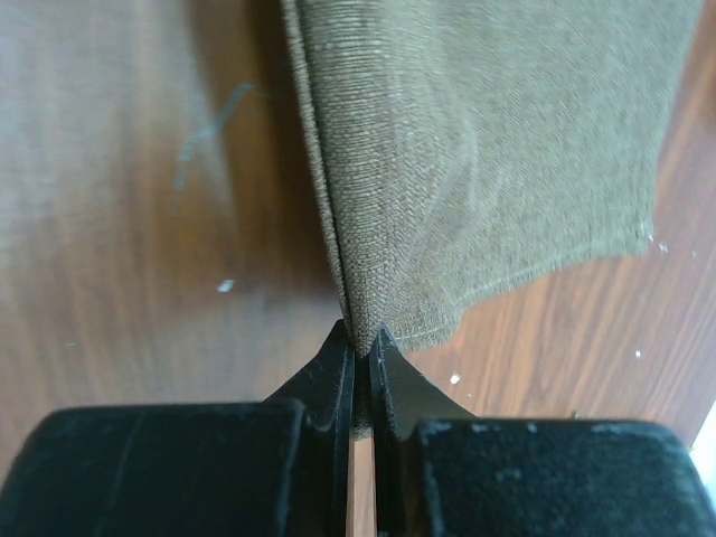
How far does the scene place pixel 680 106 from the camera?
0.807 feet

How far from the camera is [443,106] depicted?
0.165 m

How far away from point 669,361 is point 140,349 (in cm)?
41.6

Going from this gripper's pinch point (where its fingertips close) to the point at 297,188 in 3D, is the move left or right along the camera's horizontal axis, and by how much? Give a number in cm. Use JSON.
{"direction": "left", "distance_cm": 2.3}

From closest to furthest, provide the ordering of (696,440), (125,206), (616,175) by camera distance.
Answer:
(125,206) < (616,175) < (696,440)

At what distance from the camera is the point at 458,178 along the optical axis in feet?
0.586

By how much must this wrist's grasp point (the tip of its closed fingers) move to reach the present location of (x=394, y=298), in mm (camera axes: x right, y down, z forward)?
(12, -9, 29)

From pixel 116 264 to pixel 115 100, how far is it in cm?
4.9

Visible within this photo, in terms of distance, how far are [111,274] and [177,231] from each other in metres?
0.024

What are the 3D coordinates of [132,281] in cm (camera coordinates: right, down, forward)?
(-7.5, 0.2, 14.0)

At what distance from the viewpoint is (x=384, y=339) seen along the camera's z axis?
0.122 m

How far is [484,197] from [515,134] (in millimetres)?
30

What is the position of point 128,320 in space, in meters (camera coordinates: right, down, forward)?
(-0.079, 0.015, 0.145)

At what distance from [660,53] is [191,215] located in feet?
0.767

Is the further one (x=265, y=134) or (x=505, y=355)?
(x=505, y=355)

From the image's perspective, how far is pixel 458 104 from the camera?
171mm

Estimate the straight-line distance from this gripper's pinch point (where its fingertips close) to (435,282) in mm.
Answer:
57

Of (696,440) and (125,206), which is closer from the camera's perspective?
(125,206)

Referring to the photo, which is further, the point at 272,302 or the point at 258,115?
the point at 272,302

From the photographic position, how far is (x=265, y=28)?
0.428 feet

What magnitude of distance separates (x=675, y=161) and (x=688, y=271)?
109mm

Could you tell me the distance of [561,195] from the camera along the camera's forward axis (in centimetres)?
22.1

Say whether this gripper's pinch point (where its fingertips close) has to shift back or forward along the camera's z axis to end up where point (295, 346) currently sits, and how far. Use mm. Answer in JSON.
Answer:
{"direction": "forward", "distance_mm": 30}

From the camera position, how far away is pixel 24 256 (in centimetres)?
12.4

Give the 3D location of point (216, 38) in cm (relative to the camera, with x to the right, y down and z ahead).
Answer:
(-4.3, -6.8, 12.5)

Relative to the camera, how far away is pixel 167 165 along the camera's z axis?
0.132 m

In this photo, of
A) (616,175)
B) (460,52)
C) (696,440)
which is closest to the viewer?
(460,52)
